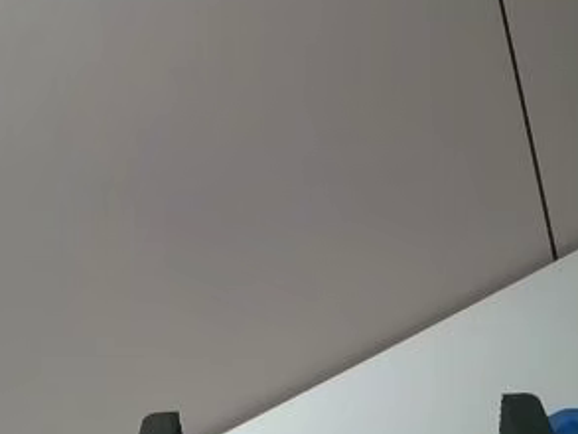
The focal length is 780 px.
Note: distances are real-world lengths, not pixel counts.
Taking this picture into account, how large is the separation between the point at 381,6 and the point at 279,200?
0.16 meters

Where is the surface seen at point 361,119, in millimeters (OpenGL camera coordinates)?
(56, 75, -588)

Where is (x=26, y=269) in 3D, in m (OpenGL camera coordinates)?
(-0.174, -0.034, -0.520)

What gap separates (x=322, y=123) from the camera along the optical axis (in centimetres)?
57.7

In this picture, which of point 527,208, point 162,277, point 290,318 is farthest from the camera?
point 527,208

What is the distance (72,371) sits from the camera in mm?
549

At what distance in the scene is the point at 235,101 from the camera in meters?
0.55

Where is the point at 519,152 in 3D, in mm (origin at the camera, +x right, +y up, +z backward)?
(195, 54, -650)

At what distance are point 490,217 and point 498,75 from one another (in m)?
0.12

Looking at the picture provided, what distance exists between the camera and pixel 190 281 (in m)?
0.57

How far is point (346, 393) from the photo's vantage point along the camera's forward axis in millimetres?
596

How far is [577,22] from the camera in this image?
0.64 meters

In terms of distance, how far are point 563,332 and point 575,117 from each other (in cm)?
19.3

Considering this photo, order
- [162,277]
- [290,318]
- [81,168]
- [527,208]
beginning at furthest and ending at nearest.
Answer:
[527,208] > [290,318] > [162,277] > [81,168]

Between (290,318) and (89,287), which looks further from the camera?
(290,318)

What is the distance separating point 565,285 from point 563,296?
0.057ft

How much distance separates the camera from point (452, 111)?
2.024ft

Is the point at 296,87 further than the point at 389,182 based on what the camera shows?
No

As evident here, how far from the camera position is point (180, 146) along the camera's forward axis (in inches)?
21.29

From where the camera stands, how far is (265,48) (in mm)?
547

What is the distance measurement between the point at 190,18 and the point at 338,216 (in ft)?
0.61

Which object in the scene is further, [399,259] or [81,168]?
[399,259]

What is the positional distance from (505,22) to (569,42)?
66 mm
